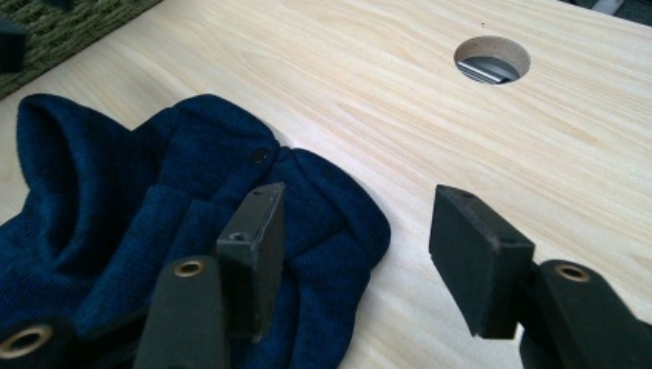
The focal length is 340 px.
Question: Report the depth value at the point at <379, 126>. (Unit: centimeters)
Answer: around 22 centimeters

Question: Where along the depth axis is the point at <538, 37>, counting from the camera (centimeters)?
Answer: around 24 centimeters

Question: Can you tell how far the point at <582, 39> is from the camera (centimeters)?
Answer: around 23 centimeters

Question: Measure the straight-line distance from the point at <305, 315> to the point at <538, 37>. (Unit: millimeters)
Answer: around 251 millimeters

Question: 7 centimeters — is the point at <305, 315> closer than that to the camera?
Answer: no

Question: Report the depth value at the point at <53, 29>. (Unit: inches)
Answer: around 11 inches

